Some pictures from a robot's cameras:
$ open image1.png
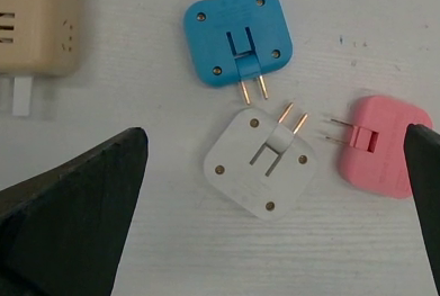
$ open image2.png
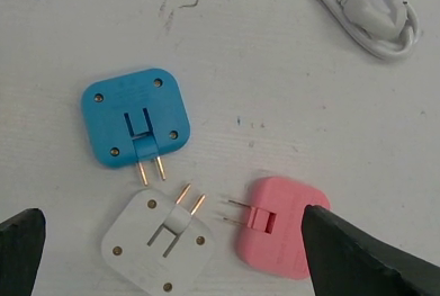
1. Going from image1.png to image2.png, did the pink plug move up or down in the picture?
Down
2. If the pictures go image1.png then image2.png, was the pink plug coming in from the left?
No
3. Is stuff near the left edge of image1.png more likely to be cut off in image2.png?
Yes
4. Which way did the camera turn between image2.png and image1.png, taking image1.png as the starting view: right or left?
Right
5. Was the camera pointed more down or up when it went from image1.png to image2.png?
Up
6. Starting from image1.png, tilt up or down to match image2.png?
Up
